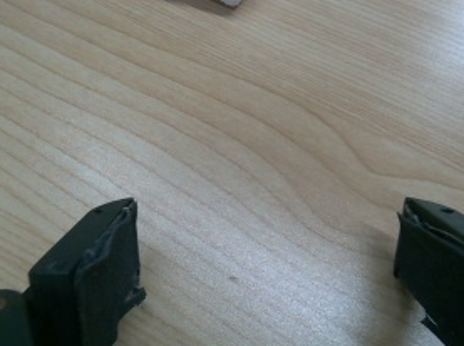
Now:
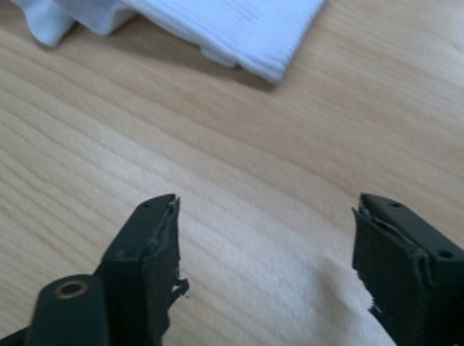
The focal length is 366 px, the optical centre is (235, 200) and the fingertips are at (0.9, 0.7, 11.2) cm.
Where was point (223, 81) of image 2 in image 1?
[178, 5]
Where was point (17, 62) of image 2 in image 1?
out of view
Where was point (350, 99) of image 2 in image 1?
[312, 23]
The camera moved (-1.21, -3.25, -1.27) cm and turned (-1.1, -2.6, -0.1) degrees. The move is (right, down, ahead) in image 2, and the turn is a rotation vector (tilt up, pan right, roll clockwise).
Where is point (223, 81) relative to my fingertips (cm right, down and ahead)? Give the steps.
Match in image 1: (178, 5)
Lens distortion: small
With the camera's turn undone = (178, 5) rotated by (1.1, 2.6, 0.1) degrees = (195, -3)
Parallax in y = -3 - 81 = -84 px
Pixels from centre = -3 - 200 = -203 px
Depth = (focal length * move down - pixels from centre * move ahead) / parallax = (366 * (-3.25) - (-203) * (-1.27)) / (-84) = (-1189.5 - 257.81) / (-84) = -1447.31 / (-84) = 17.2 cm
Right of the camera = (x - centre x) * depth / focal length = (223 - 235) * 17.2 / 366 = -0.6 cm
Down from the camera = (y - centre y) * depth / focal length = (81 - 200) * 17.2 / 366 = -5.6 cm
From the fingertips = (right, down, depth) - fingertips = (-0.6, -5.6, 17.2) - (0.9, 0.7, 11.2) = (-1.5, -6.3, 6.0) cm
Is that point where the fingertips would close? no
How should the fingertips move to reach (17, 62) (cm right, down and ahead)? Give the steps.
Match in image 1: out of view, so can't triangulate
Depth by eye ~ 18.2 cm
Right of the camera ~ -11.0 cm
Down from the camera ~ -6.9 cm
From the fingertips = (right, down, depth) - fingertips = (-11.0, -6.9, 18.2) - (0.9, 0.7, 11.2) = (-11.9, -7.6, 7.0) cm
Is that point where the fingertips would close? no
